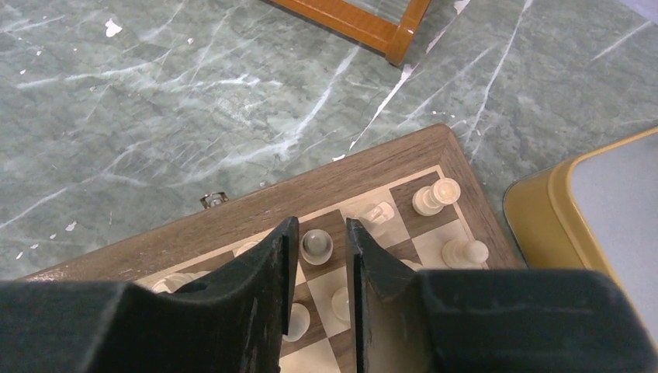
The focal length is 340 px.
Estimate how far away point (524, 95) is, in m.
0.242
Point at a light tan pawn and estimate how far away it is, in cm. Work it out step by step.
Position in the image: (434, 196)
Endpoints: (431, 185), (442, 208)
Size in the image = √((442 - 431)² + (208 - 185)²) = 25 px
Actual size ≈ 1.2 cm
Distance from the camera = focal length · actual size / size in the image = 340 · 1.2 / 25 = 16.3 cm
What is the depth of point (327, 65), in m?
0.236
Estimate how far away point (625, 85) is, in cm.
25.0
